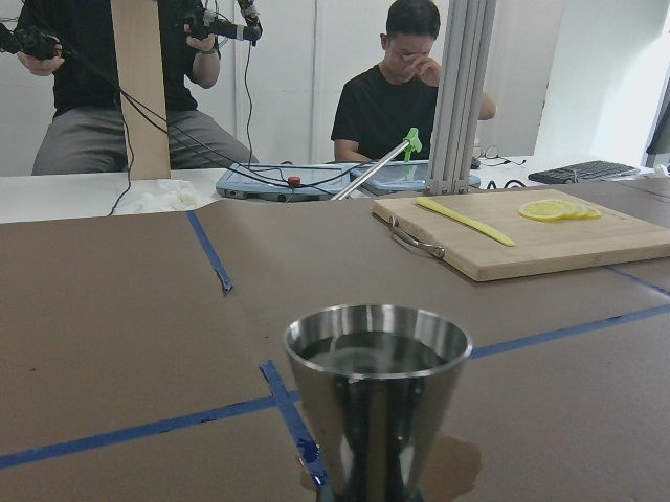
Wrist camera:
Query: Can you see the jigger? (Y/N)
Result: Y
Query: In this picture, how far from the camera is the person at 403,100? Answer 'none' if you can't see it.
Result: The depth is 181.9 cm.
